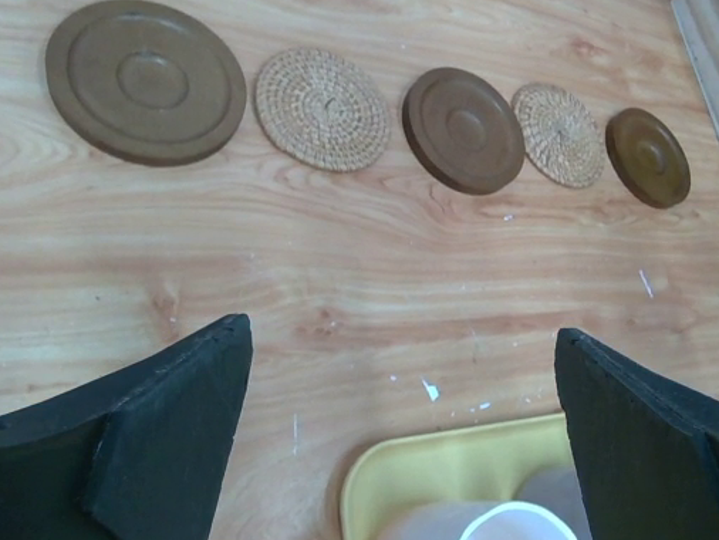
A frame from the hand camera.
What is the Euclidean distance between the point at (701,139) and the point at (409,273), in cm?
44.9 centimeters
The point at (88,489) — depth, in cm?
7.8 centimeters
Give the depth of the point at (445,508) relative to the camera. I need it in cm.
27.9 centimeters
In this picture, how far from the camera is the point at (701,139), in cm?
60.3 centimeters
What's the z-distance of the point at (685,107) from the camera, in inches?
24.0 inches
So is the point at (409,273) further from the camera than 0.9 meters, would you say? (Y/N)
N
